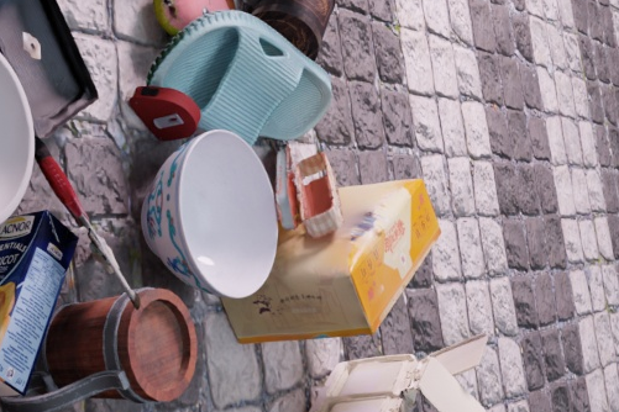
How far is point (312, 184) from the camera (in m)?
1.07
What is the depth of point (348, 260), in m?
1.05
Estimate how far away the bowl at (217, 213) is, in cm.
98.4
